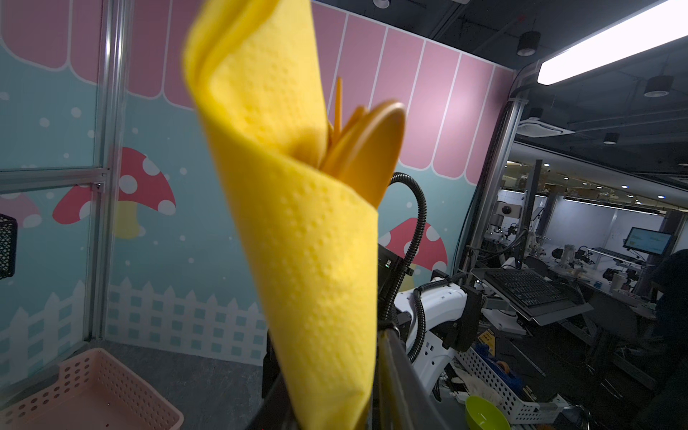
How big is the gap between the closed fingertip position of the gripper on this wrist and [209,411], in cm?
68.0

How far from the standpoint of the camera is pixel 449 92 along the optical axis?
0.653 meters

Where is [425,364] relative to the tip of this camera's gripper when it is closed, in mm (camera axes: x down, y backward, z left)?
(226, -359, -146)

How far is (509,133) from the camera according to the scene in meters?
0.662

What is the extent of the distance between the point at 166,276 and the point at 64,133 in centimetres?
38.7

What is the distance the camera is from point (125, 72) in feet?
1.953

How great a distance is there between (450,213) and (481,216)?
0.083m

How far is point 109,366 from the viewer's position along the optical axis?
525 millimetres

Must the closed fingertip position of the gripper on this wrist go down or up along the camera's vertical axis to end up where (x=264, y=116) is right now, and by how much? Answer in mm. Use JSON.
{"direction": "up", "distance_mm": 70}

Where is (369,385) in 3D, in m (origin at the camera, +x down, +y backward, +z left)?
(0.045, -0.065, -0.006)

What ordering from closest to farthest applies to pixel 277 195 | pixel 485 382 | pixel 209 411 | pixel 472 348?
1. pixel 277 195
2. pixel 209 411
3. pixel 485 382
4. pixel 472 348

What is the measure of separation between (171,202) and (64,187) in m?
0.199

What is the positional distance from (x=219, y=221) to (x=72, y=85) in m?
0.403

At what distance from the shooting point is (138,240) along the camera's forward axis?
66.6cm

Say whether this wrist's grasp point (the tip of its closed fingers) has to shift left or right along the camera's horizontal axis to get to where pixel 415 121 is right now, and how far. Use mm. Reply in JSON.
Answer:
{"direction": "right", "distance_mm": 185}

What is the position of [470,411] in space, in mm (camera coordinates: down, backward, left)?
(521, -654, -332)

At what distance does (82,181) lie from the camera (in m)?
0.562

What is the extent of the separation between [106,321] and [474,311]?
3.208 feet

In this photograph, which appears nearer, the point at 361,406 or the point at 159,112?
the point at 361,406

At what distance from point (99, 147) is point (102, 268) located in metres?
0.305

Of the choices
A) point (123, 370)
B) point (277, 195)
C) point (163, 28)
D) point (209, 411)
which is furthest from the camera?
point (163, 28)

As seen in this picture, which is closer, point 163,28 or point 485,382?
point 163,28

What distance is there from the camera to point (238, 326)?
727 mm

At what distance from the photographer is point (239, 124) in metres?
0.049

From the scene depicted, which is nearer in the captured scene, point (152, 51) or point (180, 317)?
point (152, 51)

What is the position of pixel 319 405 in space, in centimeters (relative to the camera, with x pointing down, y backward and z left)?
(4.4, -5.7, 0.7)

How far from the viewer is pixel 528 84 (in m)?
0.604
